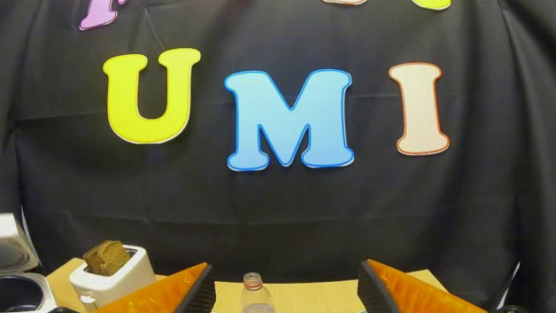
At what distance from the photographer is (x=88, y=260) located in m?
0.48

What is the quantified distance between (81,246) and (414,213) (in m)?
1.15

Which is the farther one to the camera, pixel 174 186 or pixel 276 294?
pixel 174 186

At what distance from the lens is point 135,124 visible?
0.80m

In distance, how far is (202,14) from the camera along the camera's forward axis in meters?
0.80

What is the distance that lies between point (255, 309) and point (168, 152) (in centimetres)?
57.6

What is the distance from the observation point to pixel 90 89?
0.78 m

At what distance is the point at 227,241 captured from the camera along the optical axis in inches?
32.77

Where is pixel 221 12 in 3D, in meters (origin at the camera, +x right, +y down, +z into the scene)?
(-0.184, -0.517, 0.800)

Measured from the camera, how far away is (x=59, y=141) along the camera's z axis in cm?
76.1

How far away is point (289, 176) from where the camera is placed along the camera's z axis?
32.17 inches

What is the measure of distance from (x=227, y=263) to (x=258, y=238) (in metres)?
0.14

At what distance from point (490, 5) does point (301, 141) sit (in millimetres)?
978

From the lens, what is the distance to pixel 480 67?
76.0cm

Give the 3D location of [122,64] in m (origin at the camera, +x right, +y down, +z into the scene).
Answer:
(-0.503, -0.329, 0.783)

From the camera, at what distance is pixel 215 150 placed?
0.82 m

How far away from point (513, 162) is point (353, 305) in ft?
2.31

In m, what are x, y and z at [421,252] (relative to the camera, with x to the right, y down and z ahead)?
(0.458, 0.354, 0.794)

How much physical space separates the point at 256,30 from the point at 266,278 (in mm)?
875

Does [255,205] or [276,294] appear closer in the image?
[276,294]
